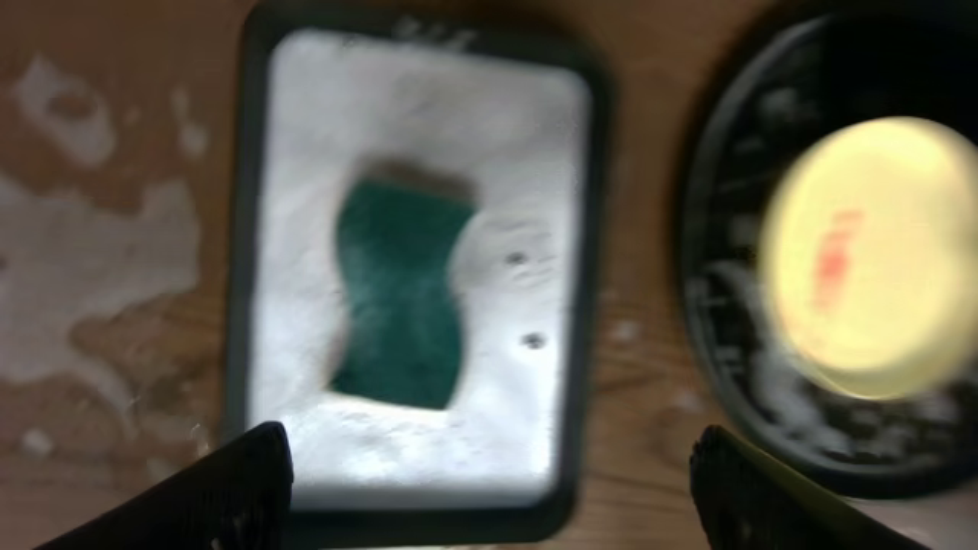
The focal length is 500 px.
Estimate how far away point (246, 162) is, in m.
0.26
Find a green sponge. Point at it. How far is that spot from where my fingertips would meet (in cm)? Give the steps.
Where the fingertips would meet: pixel (487, 451), depth ≈ 9.5 cm
Green sponge: pixel (399, 228), depth ≈ 25.8 cm
Forward = object depth - fingertip depth = 25.8 - 9.5 = 16.3 cm
Right of the fingertips ≈ -4.7 cm
Down from the fingertips ≈ -5.9 cm
Total distance = √(forward² + right² + down²) = √(16.3² + (-4.7)² + (-5.9)²) = 18.0 cm
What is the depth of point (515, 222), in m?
0.29
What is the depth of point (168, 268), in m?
0.26
